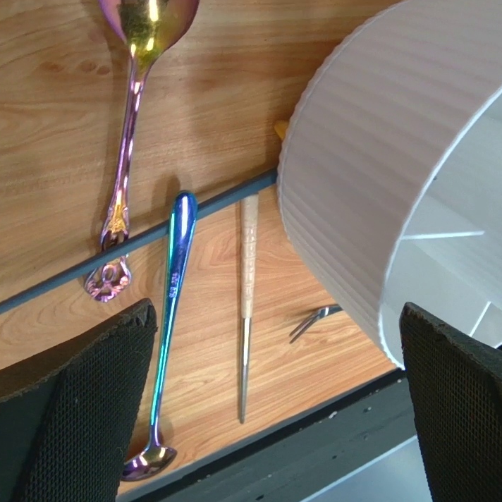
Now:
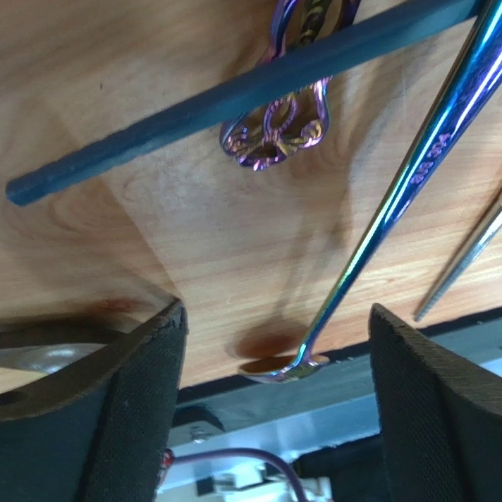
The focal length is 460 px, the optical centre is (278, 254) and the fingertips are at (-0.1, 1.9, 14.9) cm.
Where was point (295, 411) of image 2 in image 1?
out of view
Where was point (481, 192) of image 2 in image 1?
[230, 311]
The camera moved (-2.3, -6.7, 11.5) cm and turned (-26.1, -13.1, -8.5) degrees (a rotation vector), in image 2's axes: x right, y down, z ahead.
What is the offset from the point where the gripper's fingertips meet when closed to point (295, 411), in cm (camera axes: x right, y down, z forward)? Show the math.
In image 1: out of view, so can't triangulate
Depth ≈ 36.2 cm
Right of the camera = (x − centre x) × depth ÷ focal length = (295 − 278) × 36.2 ÷ 460 = 1.3 cm
Down from the camera = (y − centre y) × depth ÷ focal length = (411 − 254) × 36.2 ÷ 460 = 12.4 cm
From the fingertips = (right, down, depth) − fingertips = (1.3, 12.4, 36.2) − (-0.1, 1.9, 14.9) = (1.4, 10.5, 21.3) cm
Between the fingers? no
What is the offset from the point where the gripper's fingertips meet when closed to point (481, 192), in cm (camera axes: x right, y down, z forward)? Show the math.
In image 1: (230, 311)
Lens distortion: small
Corrected for the turn = (230, 311) rotated by (26.1, 13.1, 8.5) degrees = (346, 95)
Disparity in x = 346 − 481 = -135 px
Pixels from centre = 346 − 278 = 68 px
Depth = (focal length × move right − pixels from centre × move ahead) ÷ disparity = (460 × (-2.3) − 68 × 11.5) ÷ (-135) = (-1058 − 782) ÷ (-135) = -1840 ÷ (-135) = 13.6 cm
Right of the camera = (x − centre x) × depth ÷ focal length = (481 − 278) × 13.6 ÷ 460 = 6.0 cm
Down from the camera = (y − centre y) × depth ÷ focal length = (192 − 254) × 13.6 ÷ 460 = -1.8 cm
From the fingertips = (right, down, depth) − fingertips = (6.0, -1.8, 13.6) − (-0.1, 1.9, 14.9) = (6.1, -3.7, -1.3) cm
Between the fingers? no
